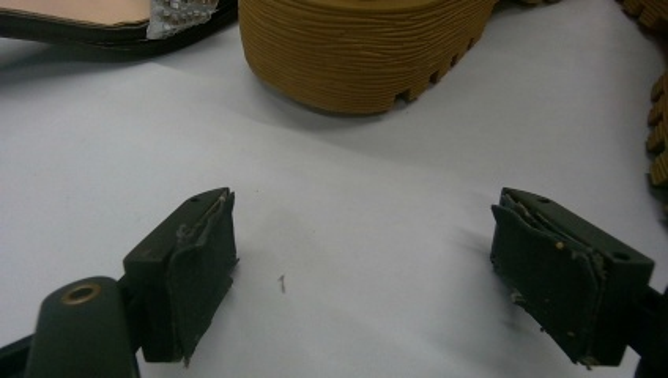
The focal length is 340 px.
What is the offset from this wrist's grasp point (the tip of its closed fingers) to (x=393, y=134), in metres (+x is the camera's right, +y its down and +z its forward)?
(0.015, -0.028, 0.022)

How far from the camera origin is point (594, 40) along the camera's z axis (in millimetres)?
173

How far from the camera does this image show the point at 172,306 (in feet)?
0.197

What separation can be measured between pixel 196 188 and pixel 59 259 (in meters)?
0.045

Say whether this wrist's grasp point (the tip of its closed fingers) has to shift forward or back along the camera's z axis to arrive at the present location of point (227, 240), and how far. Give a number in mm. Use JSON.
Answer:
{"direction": "back", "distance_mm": 29}

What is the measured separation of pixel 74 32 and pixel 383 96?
13.7cm

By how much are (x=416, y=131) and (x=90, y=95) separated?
0.464ft

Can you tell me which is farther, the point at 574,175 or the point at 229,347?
the point at 574,175

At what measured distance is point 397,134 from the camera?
0.135m

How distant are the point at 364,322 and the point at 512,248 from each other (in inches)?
1.69

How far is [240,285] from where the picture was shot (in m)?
0.100

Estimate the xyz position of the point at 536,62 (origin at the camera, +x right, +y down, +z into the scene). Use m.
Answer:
(0.097, -0.060, 0.163)

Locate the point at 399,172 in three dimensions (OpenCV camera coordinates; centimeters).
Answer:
(2.4, -0.6, 12.4)

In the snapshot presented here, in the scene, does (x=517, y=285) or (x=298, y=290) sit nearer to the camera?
(x=517, y=285)

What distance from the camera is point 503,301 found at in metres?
0.097

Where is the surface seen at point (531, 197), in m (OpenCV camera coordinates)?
(0.048, 0.002, 0.082)

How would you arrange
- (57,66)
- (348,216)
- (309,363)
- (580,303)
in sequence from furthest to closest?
(57,66)
(348,216)
(309,363)
(580,303)

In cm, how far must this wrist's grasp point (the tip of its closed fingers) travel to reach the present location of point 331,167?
2.1

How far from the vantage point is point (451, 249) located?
106mm

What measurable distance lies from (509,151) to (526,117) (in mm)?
23

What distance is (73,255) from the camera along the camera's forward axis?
0.105 meters

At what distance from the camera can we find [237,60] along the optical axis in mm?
164

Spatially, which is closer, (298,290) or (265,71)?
(298,290)

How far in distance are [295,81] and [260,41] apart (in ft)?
0.061

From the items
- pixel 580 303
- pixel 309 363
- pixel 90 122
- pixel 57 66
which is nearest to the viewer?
pixel 580 303

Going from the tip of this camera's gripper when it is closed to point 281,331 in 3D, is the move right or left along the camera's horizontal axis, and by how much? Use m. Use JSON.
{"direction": "left", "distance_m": 0.023}

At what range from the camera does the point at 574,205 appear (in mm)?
116
